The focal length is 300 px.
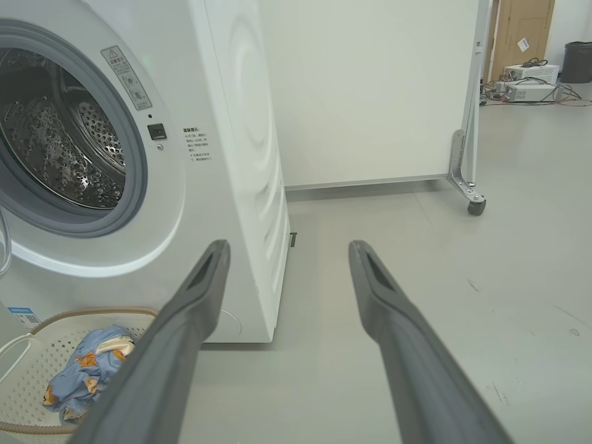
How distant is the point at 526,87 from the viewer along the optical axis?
2.031m

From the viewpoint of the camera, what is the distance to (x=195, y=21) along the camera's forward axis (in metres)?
0.317

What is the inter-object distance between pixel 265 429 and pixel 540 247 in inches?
31.08

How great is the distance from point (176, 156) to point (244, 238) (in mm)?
153

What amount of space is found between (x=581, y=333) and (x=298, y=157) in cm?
82.3

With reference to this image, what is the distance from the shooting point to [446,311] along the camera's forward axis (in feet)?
2.171

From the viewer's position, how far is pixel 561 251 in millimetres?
782

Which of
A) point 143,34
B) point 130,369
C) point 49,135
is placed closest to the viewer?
point 130,369

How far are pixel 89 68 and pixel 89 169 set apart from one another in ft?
1.065

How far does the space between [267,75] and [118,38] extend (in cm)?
40.8

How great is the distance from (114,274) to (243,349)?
11.46 inches

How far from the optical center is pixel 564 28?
2.354 metres

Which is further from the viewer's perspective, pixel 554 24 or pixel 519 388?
pixel 554 24

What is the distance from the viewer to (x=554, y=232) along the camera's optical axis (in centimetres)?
84.9

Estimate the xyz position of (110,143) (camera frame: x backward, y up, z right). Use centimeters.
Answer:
(-67.4, 18.1, -42.9)

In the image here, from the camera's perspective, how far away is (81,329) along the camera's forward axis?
0.572 m

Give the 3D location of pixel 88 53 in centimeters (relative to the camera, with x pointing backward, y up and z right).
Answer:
(-33.9, 20.0, -24.6)

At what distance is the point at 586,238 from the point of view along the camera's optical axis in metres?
0.813

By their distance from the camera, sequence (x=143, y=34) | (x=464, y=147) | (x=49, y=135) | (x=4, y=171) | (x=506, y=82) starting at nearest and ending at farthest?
(x=143, y=34) → (x=4, y=171) → (x=49, y=135) → (x=464, y=147) → (x=506, y=82)

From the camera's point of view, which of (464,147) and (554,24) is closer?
(464,147)

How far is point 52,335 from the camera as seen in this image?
549 mm

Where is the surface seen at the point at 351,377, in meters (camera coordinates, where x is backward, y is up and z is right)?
(-0.554, -0.279, 0.099)

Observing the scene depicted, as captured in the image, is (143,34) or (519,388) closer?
(143,34)
